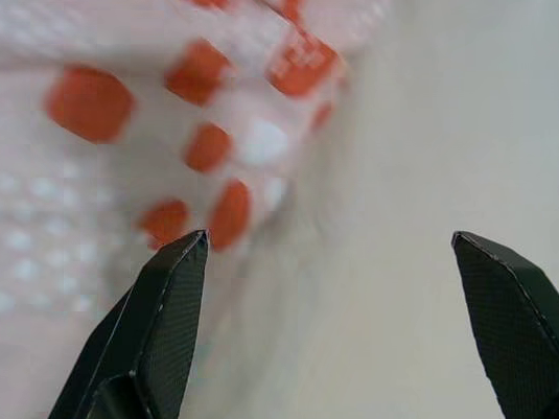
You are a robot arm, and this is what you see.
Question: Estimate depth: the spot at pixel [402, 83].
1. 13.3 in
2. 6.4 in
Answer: 1.

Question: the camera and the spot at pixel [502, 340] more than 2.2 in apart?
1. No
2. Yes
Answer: 2.

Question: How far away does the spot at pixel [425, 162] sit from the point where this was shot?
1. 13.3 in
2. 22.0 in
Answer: 1.

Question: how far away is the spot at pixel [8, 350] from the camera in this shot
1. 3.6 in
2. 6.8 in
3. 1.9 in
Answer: 2.

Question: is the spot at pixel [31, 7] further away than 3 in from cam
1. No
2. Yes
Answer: 2.

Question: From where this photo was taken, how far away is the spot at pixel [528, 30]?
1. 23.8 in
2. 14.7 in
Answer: 2.

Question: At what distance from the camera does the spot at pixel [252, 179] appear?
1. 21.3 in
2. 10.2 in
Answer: 2.

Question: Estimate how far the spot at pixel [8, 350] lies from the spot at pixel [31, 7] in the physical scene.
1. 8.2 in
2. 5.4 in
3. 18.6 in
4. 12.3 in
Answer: 2.

